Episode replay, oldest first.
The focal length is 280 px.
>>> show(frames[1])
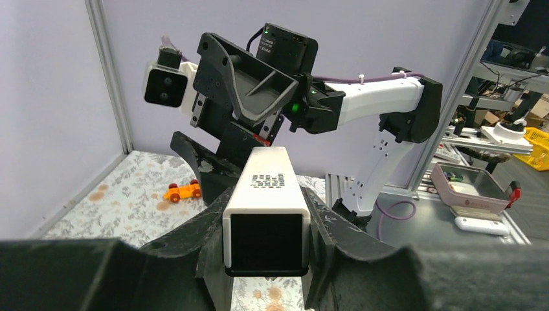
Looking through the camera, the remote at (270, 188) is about one hundred fourteen millimetres away.
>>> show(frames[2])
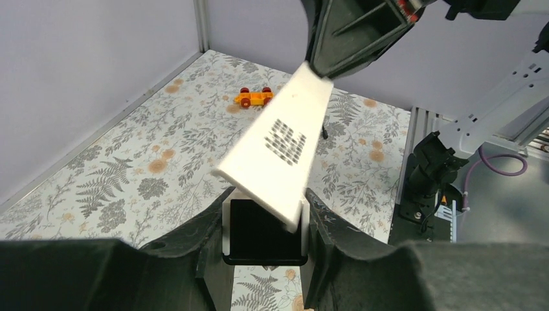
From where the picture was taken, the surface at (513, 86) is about four hundred twenty-six millimetres away.
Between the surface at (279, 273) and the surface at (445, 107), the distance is six hundred eighty-six millimetres.
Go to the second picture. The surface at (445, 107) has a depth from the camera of eight hundred fifteen millimetres.
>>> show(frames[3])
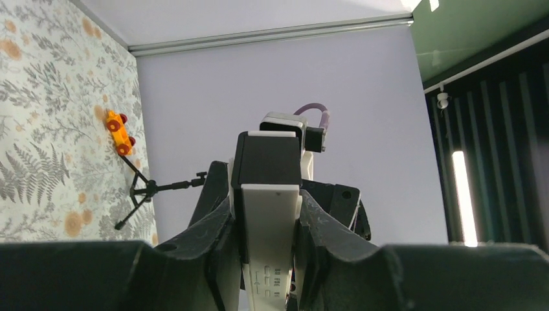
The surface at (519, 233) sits one thousand nine hundred twenty-nine millimetres from the camera.
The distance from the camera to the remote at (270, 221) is one hundred one millimetres.
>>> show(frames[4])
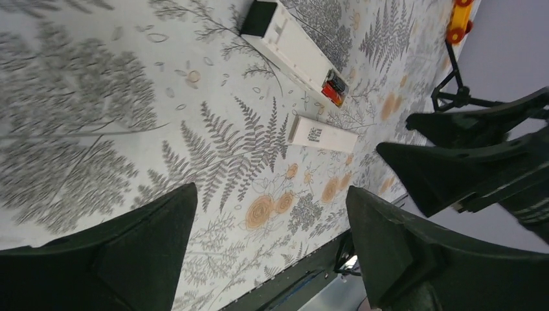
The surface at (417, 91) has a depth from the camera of five hundred thirty-eight millimetres.
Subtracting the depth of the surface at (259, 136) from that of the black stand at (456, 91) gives three hundred thirty-one millimetres.
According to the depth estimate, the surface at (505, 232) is six hundred eighty-two millimetres from the camera.
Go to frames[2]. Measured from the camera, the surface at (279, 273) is five hundred millimetres away.
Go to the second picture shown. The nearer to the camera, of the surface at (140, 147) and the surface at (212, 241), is the surface at (212, 241).
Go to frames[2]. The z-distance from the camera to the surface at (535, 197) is six hundred sixty millimetres.
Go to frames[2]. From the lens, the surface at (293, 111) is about one hundred twenty-six millimetres away.
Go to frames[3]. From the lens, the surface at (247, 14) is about eight hundred twenty-two millimetres away.
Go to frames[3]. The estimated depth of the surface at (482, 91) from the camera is two thousand eighty-two millimetres.
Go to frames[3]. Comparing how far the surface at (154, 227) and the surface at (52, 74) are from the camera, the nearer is the surface at (52, 74).
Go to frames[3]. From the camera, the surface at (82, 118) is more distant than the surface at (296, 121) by three hundred thirteen millimetres.
